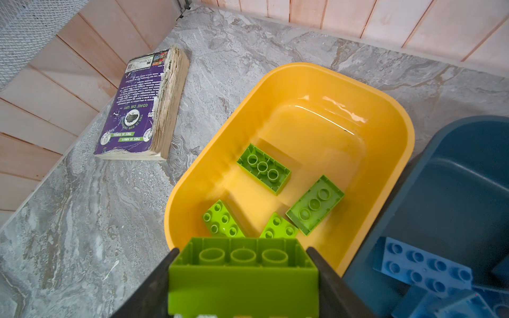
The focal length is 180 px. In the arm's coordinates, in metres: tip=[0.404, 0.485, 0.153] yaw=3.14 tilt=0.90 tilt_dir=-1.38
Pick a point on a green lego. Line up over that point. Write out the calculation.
Green lego: at (237, 276)
Where the gripper would land: (240, 257)
Error right in the image ≈ 0.004 m
Error up in the image ≈ -0.005 m
Image right, in the arm's axes = (cos(yaw), sin(yaw)) = (cos(3.14), sin(3.14)) = (-1.000, 0.002)
Image up, in the arm's axes = (-sin(yaw), cos(yaw)) = (-0.002, -1.000)
Move = error right · image right + error up · image up = 0.004 · (-1.000, 0.002) + (-0.005) · (-0.002, -1.000) = (-0.004, 0.005) m
Target = tip + move = (0.404, 0.485) + (-0.004, 0.005) = (0.400, 0.490) m
Distance to move = √((-0.004)² + 0.005²) = 0.006 m
Lined up before moving (within 0.02 m)? 0.006 < 0.02, so yes
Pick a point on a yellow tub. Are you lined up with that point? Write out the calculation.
Yellow tub: at (327, 125)
Where the gripper would land: (240, 257)
Error right in the image ≈ 0.093 m
Error up in the image ≈ 0.139 m
Image right, in the arm's axes = (cos(yaw), sin(yaw)) = (cos(3.14), sin(3.14)) = (-1.000, 0.002)
Image up, in the arm's axes = (-sin(yaw), cos(yaw)) = (-0.002, -1.000)
Move = error right · image right + error up · image up = 0.093 · (-1.000, 0.002) + 0.139 · (-0.002, -1.000) = (-0.093, -0.139) m
Target = tip + move = (0.404, 0.485) + (-0.093, -0.139) = (0.311, 0.346) m
Distance to move = √((-0.093)² + (-0.139)²) = 0.167 m
Lined up (within 0.02 m)? 0.167 ≥ 0.02, so no
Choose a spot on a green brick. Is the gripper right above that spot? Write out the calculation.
Green brick: at (255, 161)
Where the gripper would land: (240, 257)
Error right in the image ≈ -0.007 m, after correcting for the viewing angle (in raw pixels, the point is right of the landing spot)
Error up in the image ≈ 0.095 m
Image right, in the arm's axes = (cos(yaw), sin(yaw)) = (cos(3.14), sin(3.14)) = (-1.000, 0.002)
Image up, in the arm's axes = (-sin(yaw), cos(yaw)) = (-0.002, -1.000)
Move = error right · image right + error up · image up = -0.007 · (-1.000, 0.002) + 0.095 · (-0.002, -1.000) = (0.007, -0.095) m
Target = tip + move = (0.404, 0.485) + (0.007, -0.095) = (0.411, 0.390) m
Distance to move = √(0.007² + (-0.095)²) = 0.095 m
Lined up (within 0.02 m)? 0.095 ≥ 0.02, so no
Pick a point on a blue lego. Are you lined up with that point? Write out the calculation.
Blue lego: at (419, 268)
Where the gripper would land: (240, 257)
Error right in the image ≈ 0.141 m
Error up in the image ≈ -0.017 m
Image right, in the arm's axes = (cos(yaw), sin(yaw)) = (cos(3.14), sin(3.14)) = (-1.000, 0.002)
Image up, in the arm's axes = (-sin(yaw), cos(yaw)) = (-0.002, -1.000)
Move = error right · image right + error up · image up = 0.141 · (-1.000, 0.002) + (-0.017) · (-0.002, -1.000) = (-0.141, 0.017) m
Target = tip + move = (0.404, 0.485) + (-0.141, 0.017) = (0.263, 0.502) m
Distance to move = √((-0.141)² + 0.017²) = 0.142 m
Lined up (within 0.02 m)? 0.142 ≥ 0.02, so no
